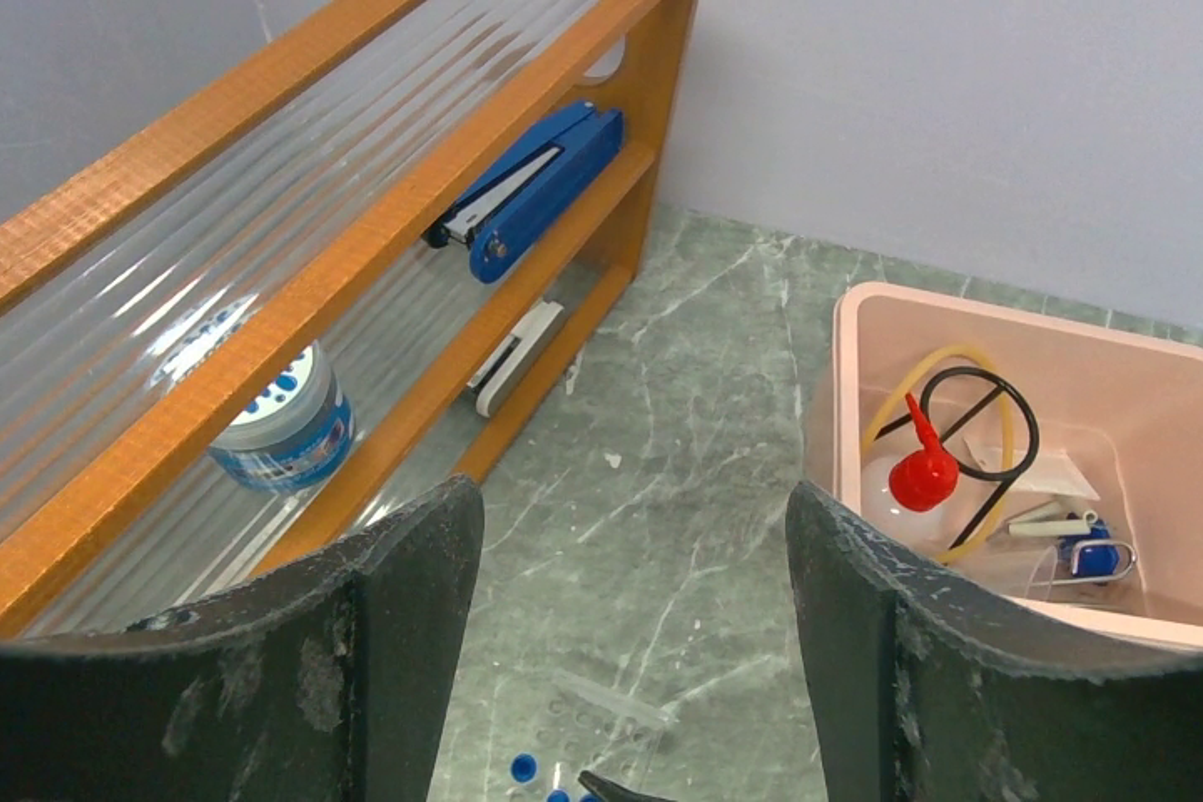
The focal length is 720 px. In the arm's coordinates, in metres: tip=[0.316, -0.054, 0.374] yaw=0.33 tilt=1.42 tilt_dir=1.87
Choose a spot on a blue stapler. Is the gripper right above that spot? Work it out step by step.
Blue stapler: pixel (520, 196)
Where the gripper would land: (552, 717)
Gap right in the image ≈ -0.049 m
Gap up in the image ≈ 0.251 m
Image right, in the arm's axes = (cos(yaw), sin(yaw)) = (cos(0.33), sin(0.33)) = (0.946, 0.324)
Image up, in the arm's axes = (-sin(yaw), cos(yaw)) = (-0.324, 0.946)
Move = gap right · image right + gap up · image up = -0.049 · (0.946, 0.324) + 0.251 · (-0.324, 0.946) = (-0.128, 0.222) m
Target = tip + move = (0.316, -0.054) + (-0.128, 0.222) = (0.188, 0.168) m
Length of the move = √((-0.128)² + 0.222²) = 0.256 m
Lined up (within 0.02 m)? 0.256 ≥ 0.02, so no
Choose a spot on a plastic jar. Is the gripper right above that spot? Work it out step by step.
Plastic jar: pixel (283, 446)
Where the gripper would land: (552, 717)
Gap right in the image ≈ -0.132 m
Gap up in the image ≈ 0.079 m
Image right, in the arm's axes = (cos(yaw), sin(yaw)) = (cos(0.33), sin(0.33)) = (0.946, 0.324)
Image up, in the arm's axes = (-sin(yaw), cos(yaw)) = (-0.324, 0.946)
Move = gap right · image right + gap up · image up = -0.132 · (0.946, 0.324) + 0.079 · (-0.324, 0.946) = (-0.150, 0.032) m
Target = tip + move = (0.316, -0.054) + (-0.150, 0.032) = (0.166, -0.022) m
Length of the move = √((-0.150)² + 0.032²) = 0.153 m
Lined up (within 0.02 m)? 0.153 ≥ 0.02, so no
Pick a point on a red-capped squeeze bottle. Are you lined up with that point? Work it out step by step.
Red-capped squeeze bottle: pixel (908, 483)
Where the gripper would land: (552, 717)
Gap right in the image ≈ 0.195 m
Gap up in the image ≈ 0.120 m
Image right, in the arm's axes = (cos(yaw), sin(yaw)) = (cos(0.33), sin(0.33)) = (0.946, 0.324)
Image up, in the arm's axes = (-sin(yaw), cos(yaw)) = (-0.324, 0.946)
Move = gap right · image right + gap up · image up = 0.195 · (0.946, 0.324) + 0.120 · (-0.324, 0.946) = (0.146, 0.177) m
Target = tip + move = (0.316, -0.054) + (0.146, 0.177) = (0.462, 0.123) m
Length of the move = √(0.146² + 0.177²) = 0.229 m
Lined up (within 0.02 m)? 0.229 ≥ 0.02, so no
